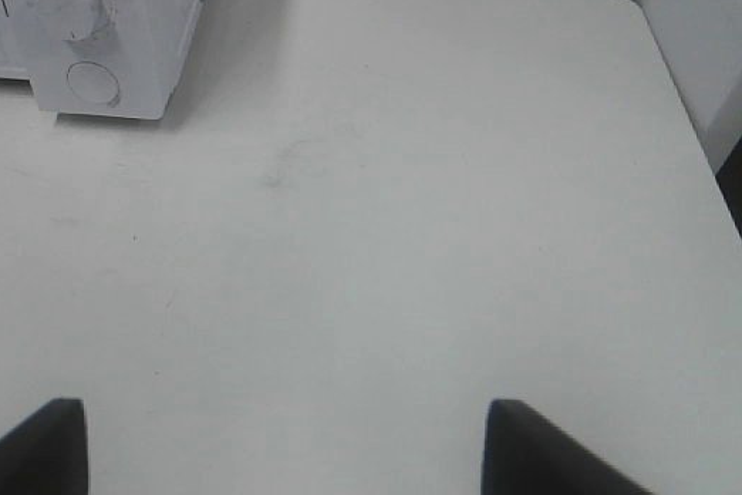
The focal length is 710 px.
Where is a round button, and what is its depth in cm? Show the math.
Pixel: (94, 84)
Edge pixels: (67, 76), (118, 89)
Size in the image = √((118 − 67)² + (89 − 76)²) = 53 px
Physical size ≈ 3.5 cm
Depth = focal length × physical size ÷ size in the image = 710 × 3.5 ÷ 53 = 46.9 cm
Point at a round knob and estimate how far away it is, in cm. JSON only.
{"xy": [68, 4], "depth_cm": 43.4}
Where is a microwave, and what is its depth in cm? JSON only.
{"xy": [94, 26], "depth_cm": 44.7}
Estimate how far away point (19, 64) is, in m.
0.497
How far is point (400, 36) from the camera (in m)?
0.629
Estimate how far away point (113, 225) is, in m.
0.474
